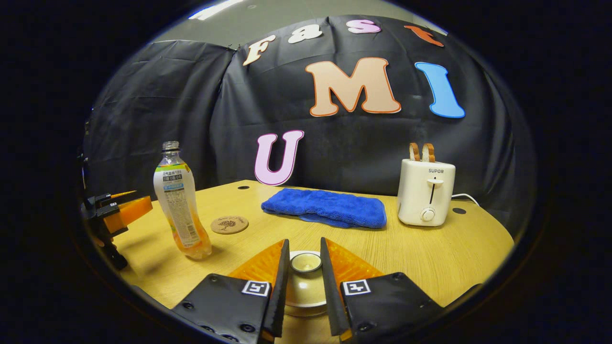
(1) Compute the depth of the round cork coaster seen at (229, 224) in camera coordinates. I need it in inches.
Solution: Looks like 12.8 in.
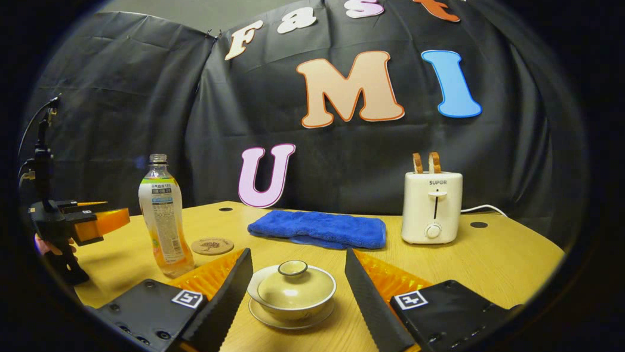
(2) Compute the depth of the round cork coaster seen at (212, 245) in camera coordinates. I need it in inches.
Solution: Looks like 14.0 in.
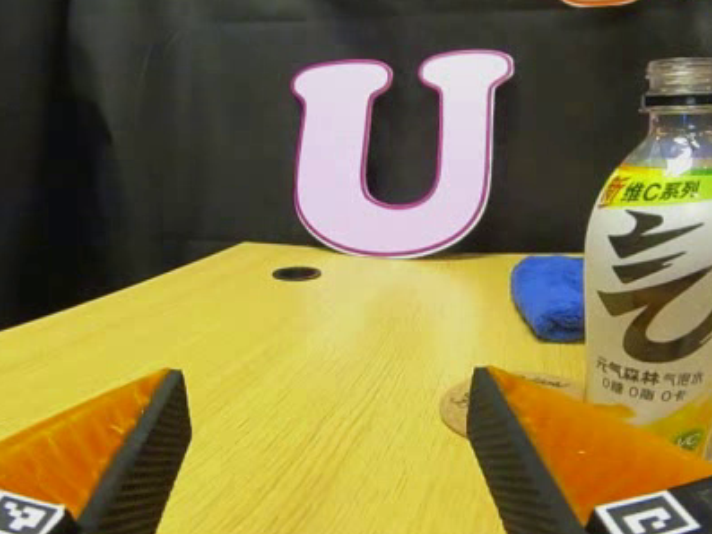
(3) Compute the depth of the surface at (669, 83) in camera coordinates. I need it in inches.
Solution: Looks like 5.9 in.
